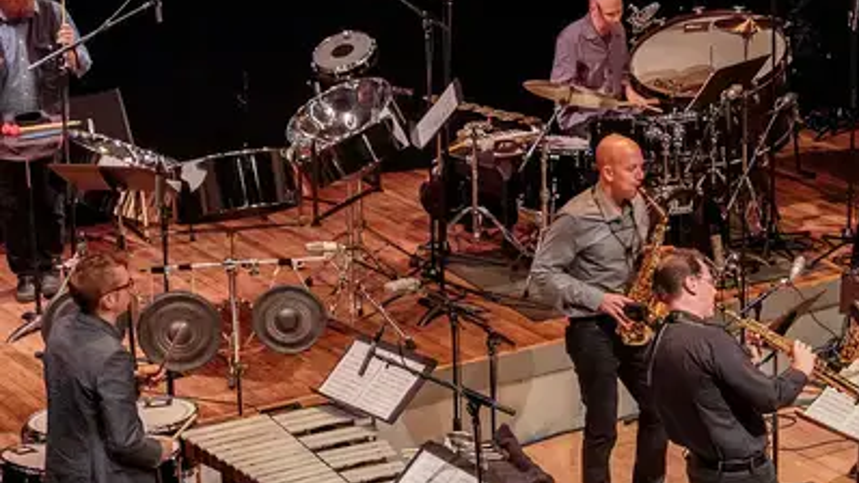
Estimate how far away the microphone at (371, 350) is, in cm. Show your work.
Opposite edges: (384, 328), (358, 376)
Actual size across the line of sight ≈ 19.6 cm
Apparent size = √((384 - 358)² + (376 - 328)²) = 55 px
Focal length ≈ 2020 px
Depth = focal length × actual size / apparent size = 2020 × 19.6 / 55 = 719.9 cm
